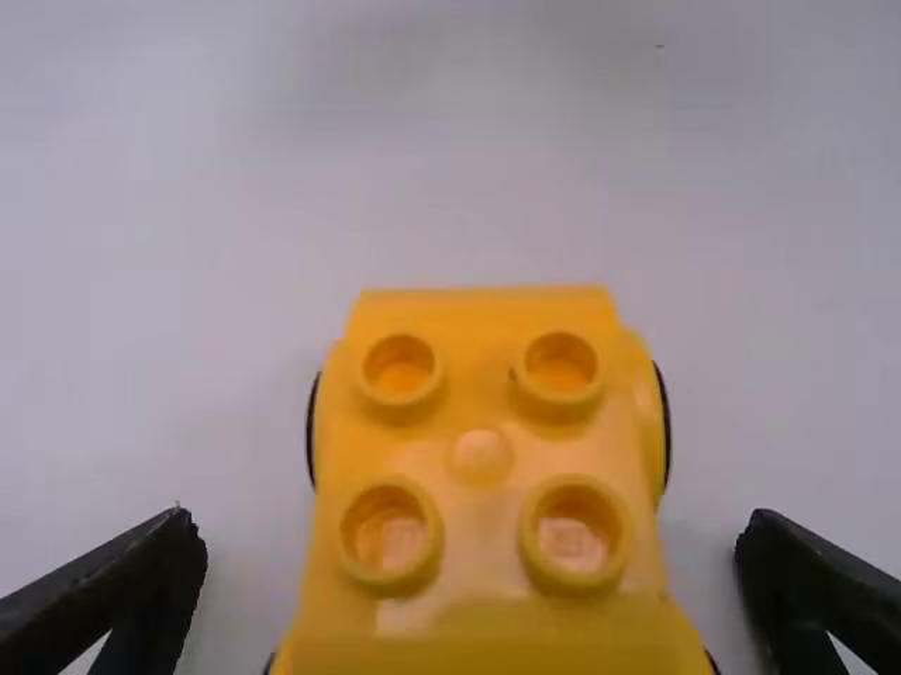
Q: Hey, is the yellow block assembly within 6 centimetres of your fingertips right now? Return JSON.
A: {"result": true}
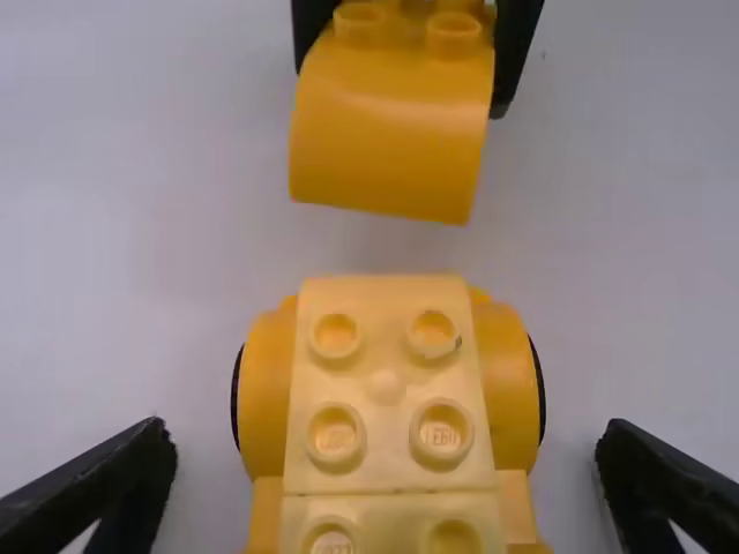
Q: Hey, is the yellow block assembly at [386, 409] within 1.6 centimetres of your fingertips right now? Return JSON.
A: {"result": false}
